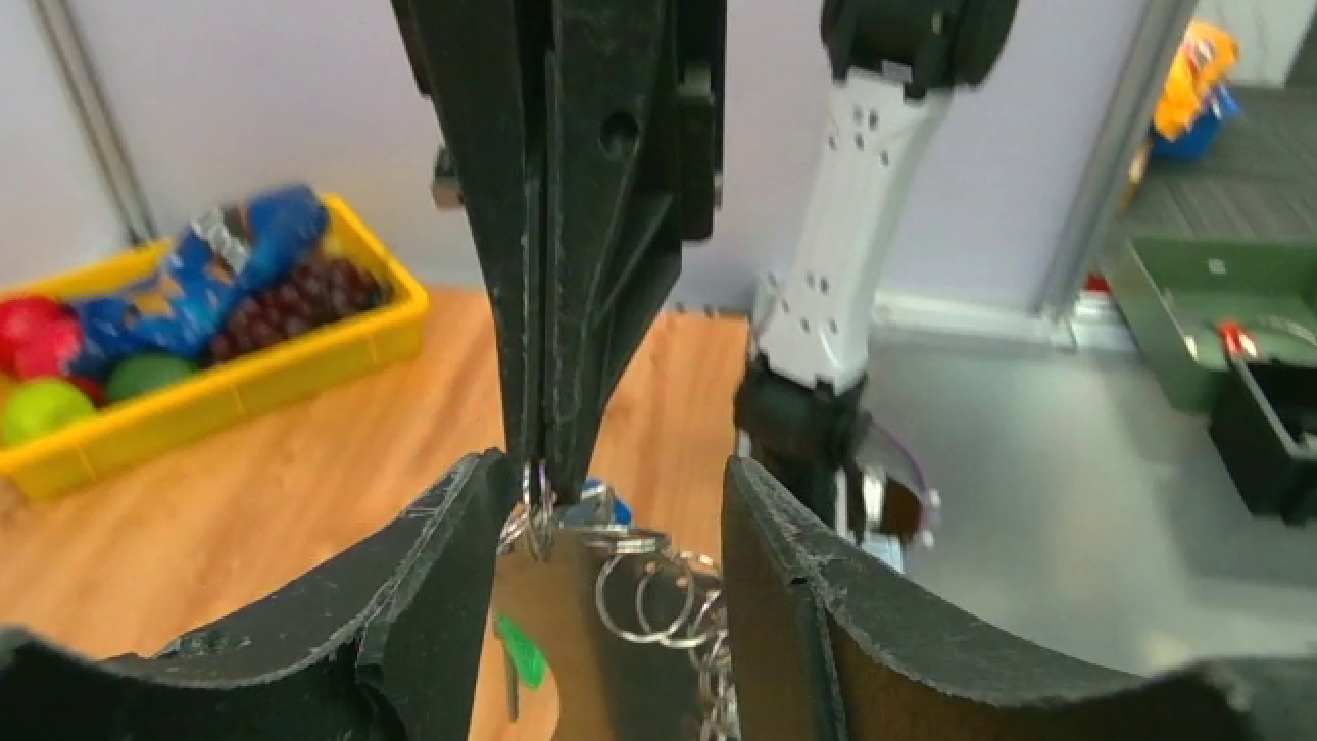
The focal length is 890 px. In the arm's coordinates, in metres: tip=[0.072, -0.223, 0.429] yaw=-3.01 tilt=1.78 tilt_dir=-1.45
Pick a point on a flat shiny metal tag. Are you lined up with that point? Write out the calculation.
Flat shiny metal tag: pixel (580, 707)
Where the gripper would land, going straight down: (616, 718)
Gap right in the image ≈ -0.008 m
Gap up in the image ≈ 0.005 m
Image right, in the arm's axes = (cos(yaw), sin(yaw)) = (cos(-3.01), sin(-3.01)) = (-0.991, -0.131)
Image up, in the arm's axes = (-sin(yaw), cos(yaw)) = (0.131, -0.991)
Move = gap right × image right + gap up × image up = -0.008 × (-0.991, -0.131) + 0.005 × (0.131, -0.991) = (0.009, -0.004) m
Target = tip + move = (0.072, -0.223) + (0.009, -0.004) = (0.081, -0.227) m
Length of the move = √(0.009² + (-0.004)²) = 0.010 m
Lined up (within 0.02 m)? 0.010 < 0.02, so yes
